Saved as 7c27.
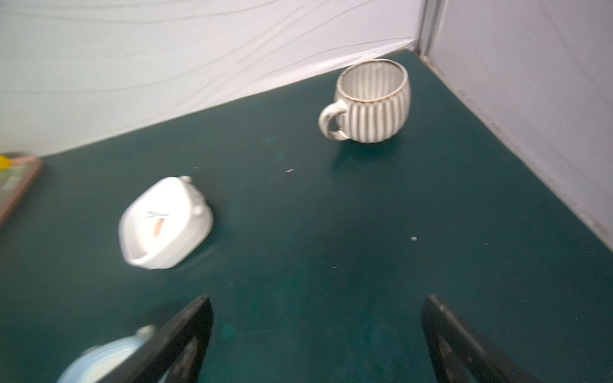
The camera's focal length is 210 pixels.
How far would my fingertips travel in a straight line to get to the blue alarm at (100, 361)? That's about 23.9 cm.
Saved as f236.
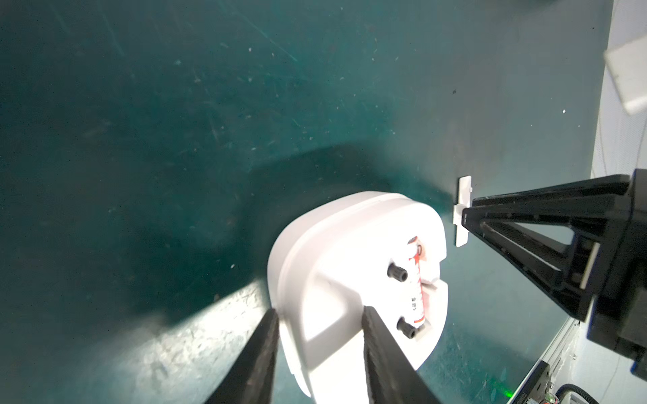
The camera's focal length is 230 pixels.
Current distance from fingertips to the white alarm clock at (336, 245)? roughly 3.5 cm
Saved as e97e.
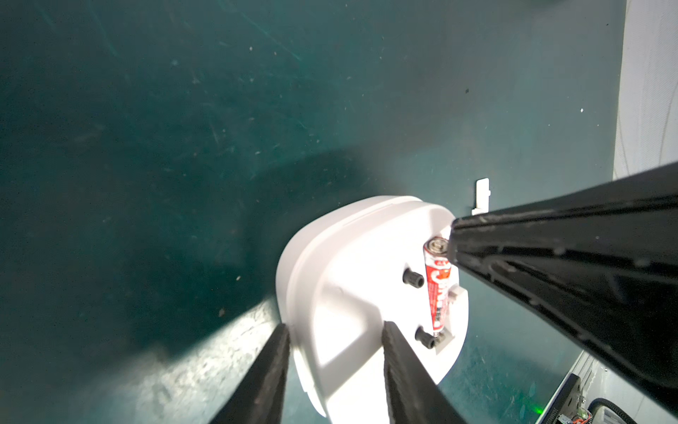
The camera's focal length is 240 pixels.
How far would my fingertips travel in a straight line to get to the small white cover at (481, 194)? Close to 15.7 cm.
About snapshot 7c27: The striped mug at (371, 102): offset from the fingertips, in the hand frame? Head 7.5 cm right, 5.6 cm up and 22.9 cm forward.
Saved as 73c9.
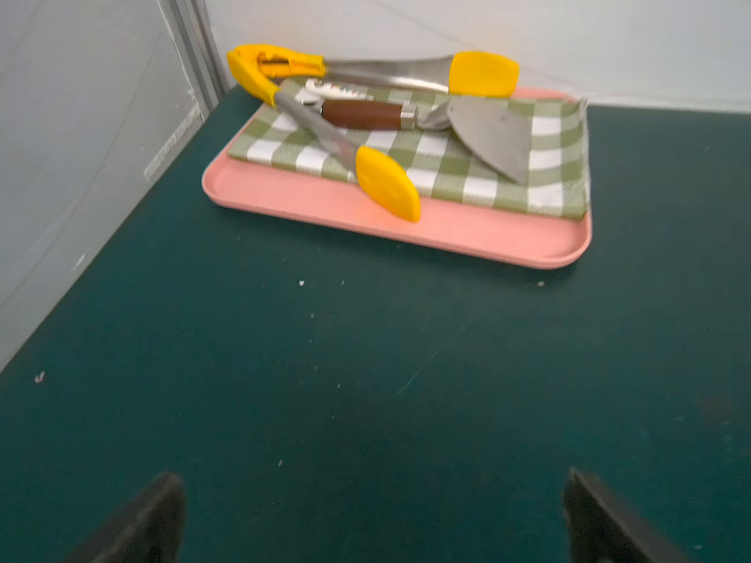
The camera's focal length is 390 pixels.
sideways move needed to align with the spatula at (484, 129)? Close to 9.3 cm right.
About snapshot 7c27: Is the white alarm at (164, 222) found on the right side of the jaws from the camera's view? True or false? false
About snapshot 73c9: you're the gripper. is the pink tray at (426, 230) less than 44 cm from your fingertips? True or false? true
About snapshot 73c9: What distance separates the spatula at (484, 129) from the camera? 33.0 cm, roughly.
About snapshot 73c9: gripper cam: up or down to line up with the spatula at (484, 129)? Head up to aim at the spatula at (484, 129).
